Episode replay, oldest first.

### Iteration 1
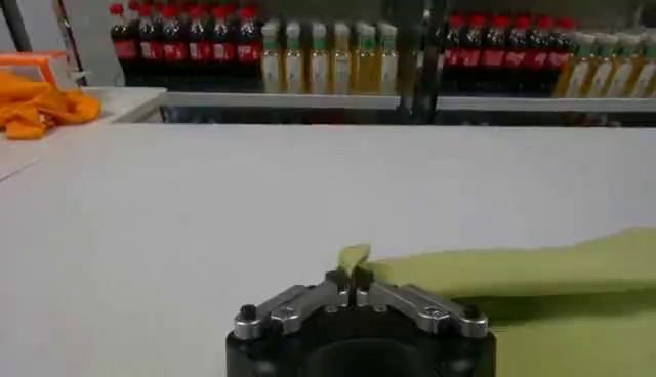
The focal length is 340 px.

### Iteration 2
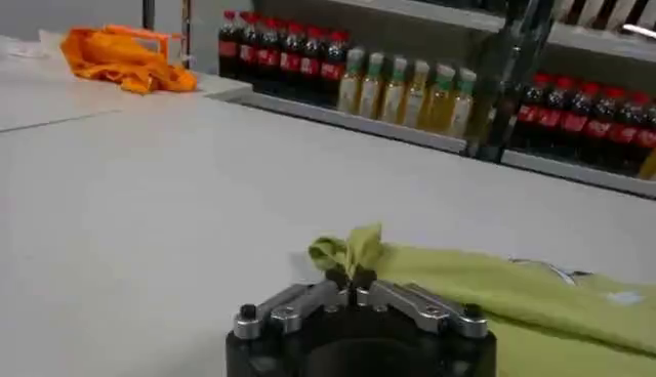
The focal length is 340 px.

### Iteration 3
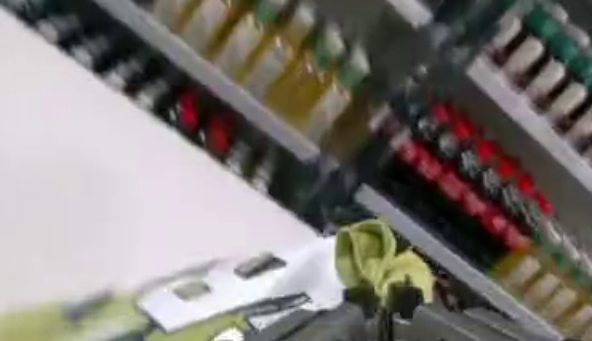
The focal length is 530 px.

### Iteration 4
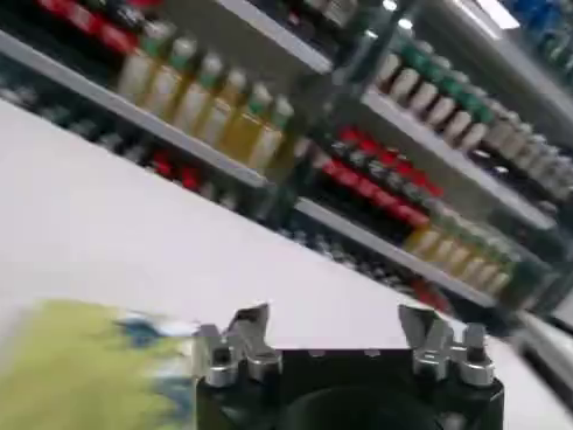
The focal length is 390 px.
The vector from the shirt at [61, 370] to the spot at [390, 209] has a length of 1082 millimeters.
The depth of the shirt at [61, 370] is 238 millimeters.
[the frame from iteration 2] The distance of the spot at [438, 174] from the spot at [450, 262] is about 257 millimeters.
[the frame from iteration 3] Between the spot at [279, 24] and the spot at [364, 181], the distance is 353 millimeters.
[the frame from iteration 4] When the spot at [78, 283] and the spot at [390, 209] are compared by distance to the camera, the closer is the spot at [78, 283].
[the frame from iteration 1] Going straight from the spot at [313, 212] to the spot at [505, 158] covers 316 millimeters.
